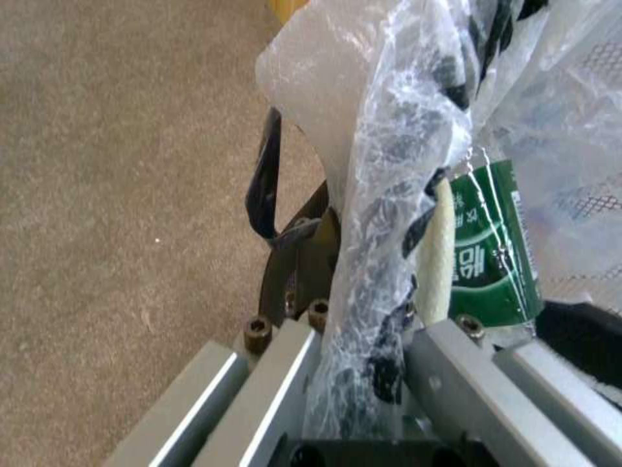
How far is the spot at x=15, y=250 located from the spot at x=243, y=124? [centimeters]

My estimate is 31.9 cm.

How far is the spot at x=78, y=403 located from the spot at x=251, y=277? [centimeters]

My estimate is 21.3 cm.

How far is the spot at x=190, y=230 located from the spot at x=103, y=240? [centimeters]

My estimate is 10.4 cm.

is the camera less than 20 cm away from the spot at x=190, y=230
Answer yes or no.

No

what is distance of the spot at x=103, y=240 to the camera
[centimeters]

Approximately 39.8 cm.

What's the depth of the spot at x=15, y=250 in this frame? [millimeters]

Close to 370 mm.

